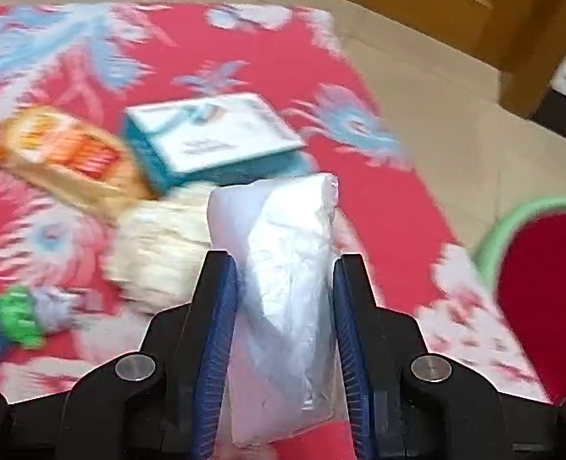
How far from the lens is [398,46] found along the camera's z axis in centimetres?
145.3

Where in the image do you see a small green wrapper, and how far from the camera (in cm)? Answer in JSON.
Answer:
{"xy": [13, 316], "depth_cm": 19.5}

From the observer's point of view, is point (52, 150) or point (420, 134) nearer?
point (52, 150)

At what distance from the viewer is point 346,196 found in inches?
11.85

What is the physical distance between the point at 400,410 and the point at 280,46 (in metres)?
0.35

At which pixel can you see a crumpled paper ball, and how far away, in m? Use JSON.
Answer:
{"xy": [162, 244], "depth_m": 0.203}

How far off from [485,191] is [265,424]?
1162 millimetres

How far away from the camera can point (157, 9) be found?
372mm

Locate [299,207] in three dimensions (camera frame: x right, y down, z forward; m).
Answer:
(0.004, -0.006, 0.139)

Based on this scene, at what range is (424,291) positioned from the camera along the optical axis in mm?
274

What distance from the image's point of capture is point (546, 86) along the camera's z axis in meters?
1.29

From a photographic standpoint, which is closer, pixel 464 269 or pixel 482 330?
pixel 482 330

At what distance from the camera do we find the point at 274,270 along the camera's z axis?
126 mm

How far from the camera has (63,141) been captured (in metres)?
0.25

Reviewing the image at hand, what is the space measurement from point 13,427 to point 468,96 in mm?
1494

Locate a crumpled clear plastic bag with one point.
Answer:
(280, 299)

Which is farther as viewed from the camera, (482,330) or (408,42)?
(408,42)

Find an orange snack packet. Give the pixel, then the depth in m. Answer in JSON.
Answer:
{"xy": [69, 159], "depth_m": 0.243}

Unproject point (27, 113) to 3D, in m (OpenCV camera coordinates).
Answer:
(-0.138, -0.057, 0.252)

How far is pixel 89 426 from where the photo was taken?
0.07m

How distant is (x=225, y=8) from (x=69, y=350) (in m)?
0.30
